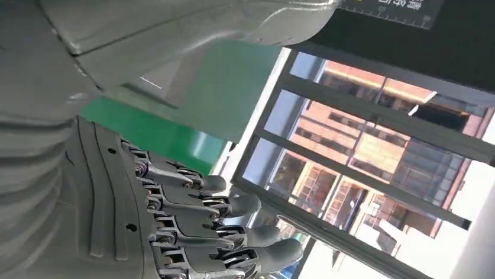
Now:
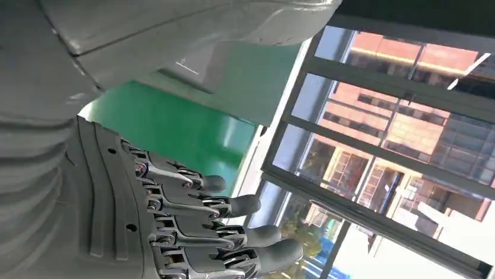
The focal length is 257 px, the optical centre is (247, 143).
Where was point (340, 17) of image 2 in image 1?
[313, 45]
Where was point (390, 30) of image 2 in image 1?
[357, 63]
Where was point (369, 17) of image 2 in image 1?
[338, 48]
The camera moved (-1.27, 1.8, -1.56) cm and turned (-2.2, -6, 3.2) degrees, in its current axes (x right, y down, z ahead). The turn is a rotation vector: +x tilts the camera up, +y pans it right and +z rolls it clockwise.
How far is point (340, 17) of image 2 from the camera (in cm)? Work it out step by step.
Match in image 1: (313, 45)
Lens distortion: small
Without the rotation = (313, 45) rotated by (2.2, 6, -3.2) degrees = (338, 26)
Shift in y = 26 - 17 = 9 px, too small to triangulate
Depth ≈ 30.4 cm
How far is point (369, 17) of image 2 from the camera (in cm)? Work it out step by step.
Match in image 1: (338, 48)
Lens distortion: small
Without the rotation = (338, 48) rotated by (2.2, 6, -3.2) degrees = (365, 26)
Shift in y = 26 - 17 = 9 px, too small to triangulate
Depth ≈ 28.6 cm
